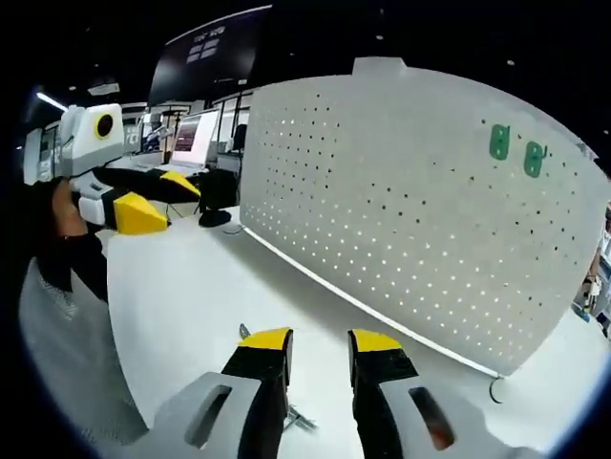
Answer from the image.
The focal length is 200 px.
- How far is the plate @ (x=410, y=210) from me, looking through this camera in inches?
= 9.5
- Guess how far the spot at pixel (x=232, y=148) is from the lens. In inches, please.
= 116.3
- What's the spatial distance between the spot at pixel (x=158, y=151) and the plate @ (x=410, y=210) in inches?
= 181.4
